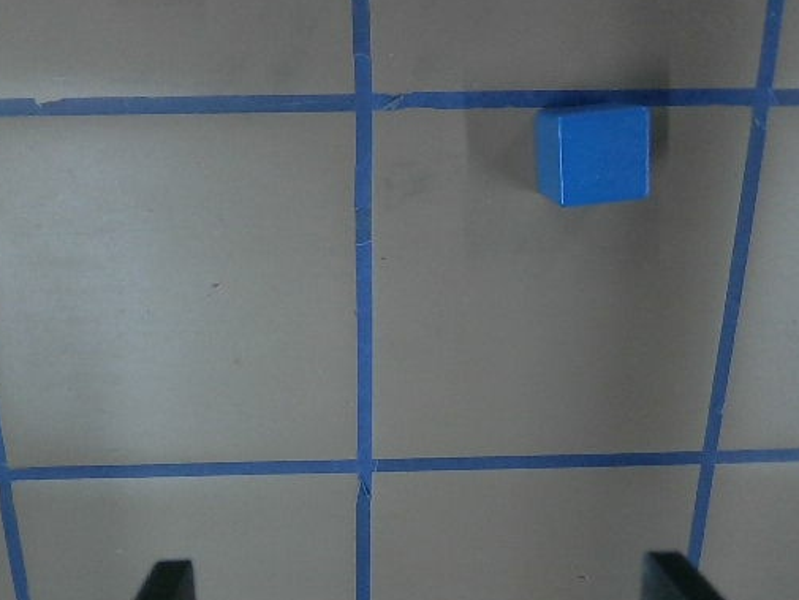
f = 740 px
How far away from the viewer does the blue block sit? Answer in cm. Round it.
About 39 centimeters.
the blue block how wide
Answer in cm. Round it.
About 6 centimeters.
